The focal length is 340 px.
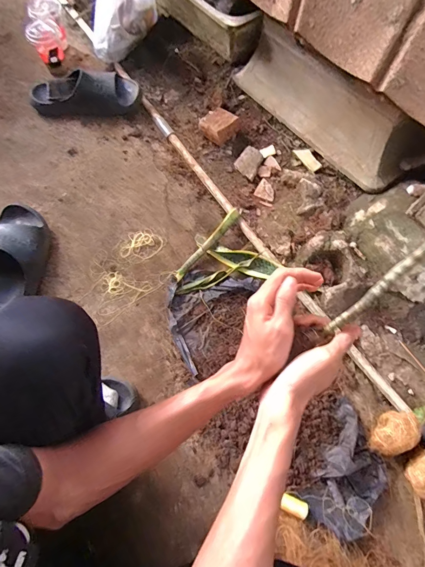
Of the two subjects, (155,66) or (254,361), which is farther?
(155,66)

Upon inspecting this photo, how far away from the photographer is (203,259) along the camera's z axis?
825 millimetres

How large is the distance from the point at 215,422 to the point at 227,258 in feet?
1.204

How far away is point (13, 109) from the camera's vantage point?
104.1 centimetres

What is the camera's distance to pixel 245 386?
35.8 centimetres

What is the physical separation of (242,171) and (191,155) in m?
0.152

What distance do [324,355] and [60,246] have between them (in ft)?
2.331

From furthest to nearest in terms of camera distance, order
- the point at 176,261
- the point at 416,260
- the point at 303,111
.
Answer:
1. the point at 303,111
2. the point at 176,261
3. the point at 416,260

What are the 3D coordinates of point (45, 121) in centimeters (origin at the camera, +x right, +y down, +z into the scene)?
(-48.3, -46.9, 99.3)

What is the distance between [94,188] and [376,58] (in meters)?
0.706

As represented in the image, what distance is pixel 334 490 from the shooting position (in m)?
0.646

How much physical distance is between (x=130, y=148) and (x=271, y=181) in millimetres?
413

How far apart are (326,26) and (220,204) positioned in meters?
0.421

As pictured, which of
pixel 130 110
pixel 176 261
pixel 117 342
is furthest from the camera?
pixel 130 110

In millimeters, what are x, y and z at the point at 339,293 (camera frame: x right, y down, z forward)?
(276, 23, 745)

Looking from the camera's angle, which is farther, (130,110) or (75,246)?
(130,110)

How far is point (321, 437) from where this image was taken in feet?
2.207

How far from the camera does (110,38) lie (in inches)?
40.34

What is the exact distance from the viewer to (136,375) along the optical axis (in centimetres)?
72.7

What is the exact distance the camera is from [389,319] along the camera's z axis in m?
0.761

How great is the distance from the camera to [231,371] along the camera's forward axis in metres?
0.367

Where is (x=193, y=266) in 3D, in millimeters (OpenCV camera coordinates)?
(-45, -42, 817)

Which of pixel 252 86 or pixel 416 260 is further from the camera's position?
pixel 252 86
